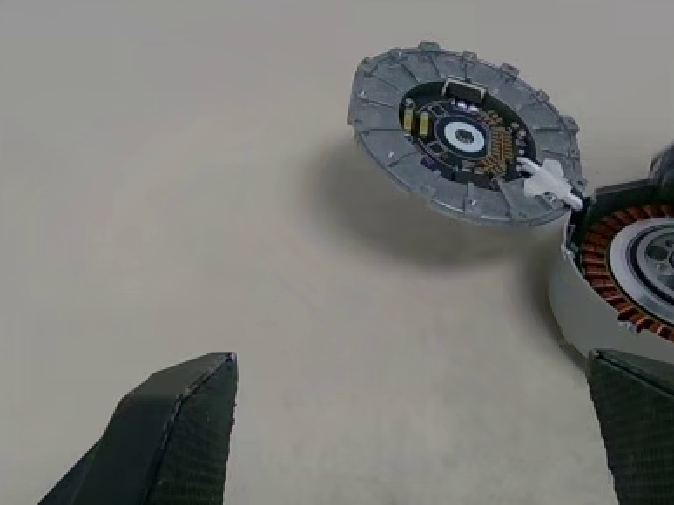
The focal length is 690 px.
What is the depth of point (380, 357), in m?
0.213
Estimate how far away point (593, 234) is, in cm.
22.9
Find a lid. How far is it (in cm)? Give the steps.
Location: (472, 140)
Endpoints: (352, 96), (582, 176)
Apparent size = sqrt((582 - 352)^2 + (176 - 96)^2) = 244 px
True size: about 8.5 cm
Depth = focal length * true size / apparent size = 690 * 8.5 / 244 = 24.0 cm
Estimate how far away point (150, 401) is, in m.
0.078
